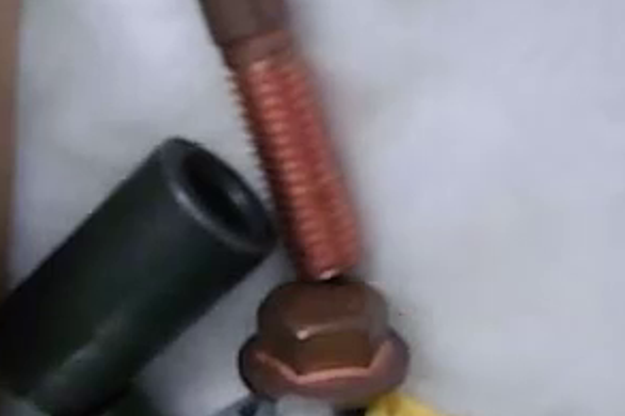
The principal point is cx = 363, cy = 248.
**Question:** Give the 3D coordinates of the copper-coloured hex-head bolt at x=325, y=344 relative to the camera origin, in millimetres, with the axis convention x forward, y left, z up.
**Answer:** (113, 5, -12)

